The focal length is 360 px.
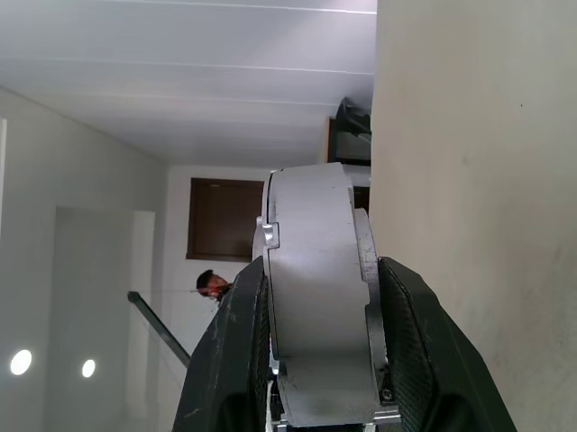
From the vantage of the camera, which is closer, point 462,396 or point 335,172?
point 462,396

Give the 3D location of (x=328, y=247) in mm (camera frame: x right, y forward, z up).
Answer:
(11, 90, -8)

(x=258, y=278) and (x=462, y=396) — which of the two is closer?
(x=462, y=396)

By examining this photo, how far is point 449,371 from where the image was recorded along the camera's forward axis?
0.206 ft

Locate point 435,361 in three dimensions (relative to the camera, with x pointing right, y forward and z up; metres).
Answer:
(0.027, 0.064, -0.026)

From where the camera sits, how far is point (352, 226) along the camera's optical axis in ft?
0.30

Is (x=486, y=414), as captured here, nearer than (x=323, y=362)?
Yes

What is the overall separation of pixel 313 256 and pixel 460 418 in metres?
0.04

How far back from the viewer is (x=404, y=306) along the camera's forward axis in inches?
2.98

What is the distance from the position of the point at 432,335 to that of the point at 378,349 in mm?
23

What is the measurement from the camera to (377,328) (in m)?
0.09

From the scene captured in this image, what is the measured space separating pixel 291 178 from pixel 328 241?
2.7 cm

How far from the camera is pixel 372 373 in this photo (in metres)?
0.09

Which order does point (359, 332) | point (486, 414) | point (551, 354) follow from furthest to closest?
1. point (551, 354)
2. point (359, 332)
3. point (486, 414)

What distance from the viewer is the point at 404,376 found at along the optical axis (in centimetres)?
7.5

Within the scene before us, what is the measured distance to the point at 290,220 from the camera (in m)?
0.10

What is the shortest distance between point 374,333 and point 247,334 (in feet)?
0.12

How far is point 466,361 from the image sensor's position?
65 mm

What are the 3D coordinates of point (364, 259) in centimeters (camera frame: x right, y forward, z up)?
(2.0, 9.0, -1.1)

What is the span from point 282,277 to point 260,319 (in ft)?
0.06

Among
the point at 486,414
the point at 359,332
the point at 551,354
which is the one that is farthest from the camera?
the point at 551,354

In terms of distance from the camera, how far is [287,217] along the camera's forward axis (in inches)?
3.85
